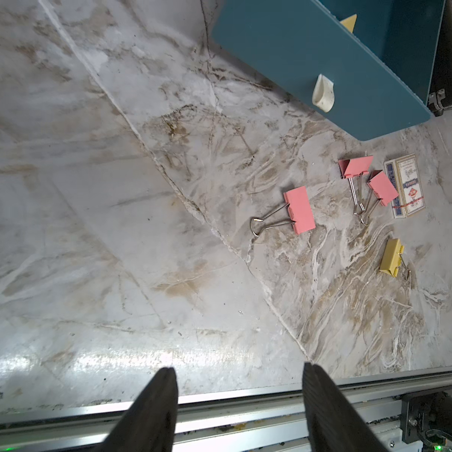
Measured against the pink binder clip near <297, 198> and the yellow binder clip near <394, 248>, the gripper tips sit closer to the pink binder clip.
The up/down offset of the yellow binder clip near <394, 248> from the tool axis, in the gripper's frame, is 4.0 inches down.
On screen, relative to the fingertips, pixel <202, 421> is lower.
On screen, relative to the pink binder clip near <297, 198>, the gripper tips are lower.
